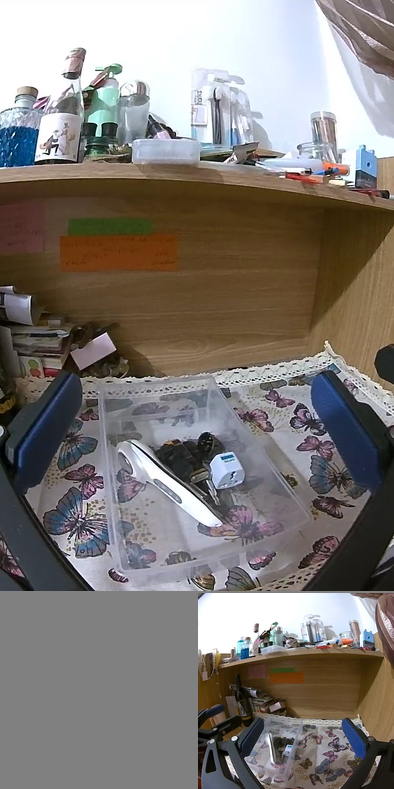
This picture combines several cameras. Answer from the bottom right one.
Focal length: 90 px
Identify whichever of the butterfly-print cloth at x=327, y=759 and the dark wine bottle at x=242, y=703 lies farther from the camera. The dark wine bottle.
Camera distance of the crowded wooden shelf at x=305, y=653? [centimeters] 25.7 cm.
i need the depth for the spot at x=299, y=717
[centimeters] 56.0 cm.
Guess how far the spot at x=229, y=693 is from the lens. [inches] 19.6 in.
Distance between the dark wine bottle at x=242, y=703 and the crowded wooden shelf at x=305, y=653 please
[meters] 0.381 m.
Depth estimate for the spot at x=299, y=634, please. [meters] 0.450 m.
